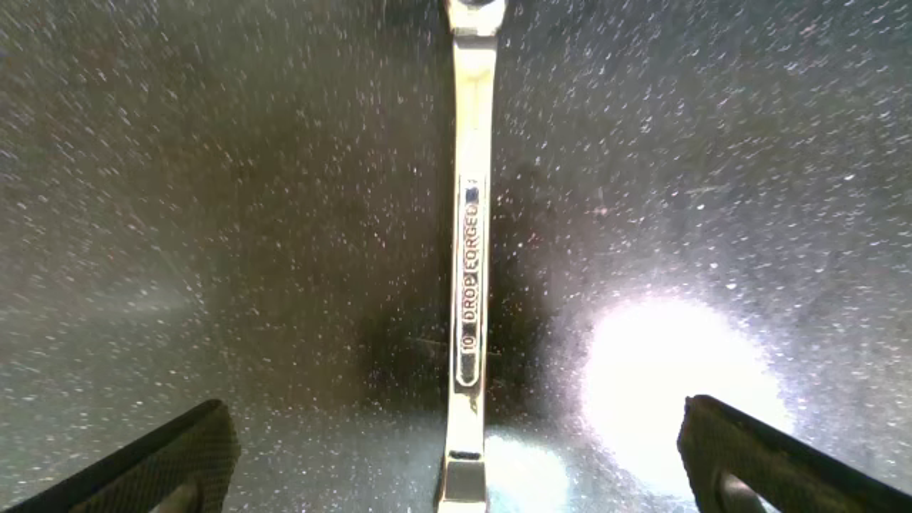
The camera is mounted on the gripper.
Operator: How far does the hand need to go straight ahead to be even with the shiny steel wrench? Roughly is fine. Don't use digits.
Robot: four centimetres
Operator: Before approaching the shiny steel wrench, how far must I move horizontally and vertically to be lined up? Roughly is fine. Don't use digits.
Robot: zero centimetres right and five centimetres down
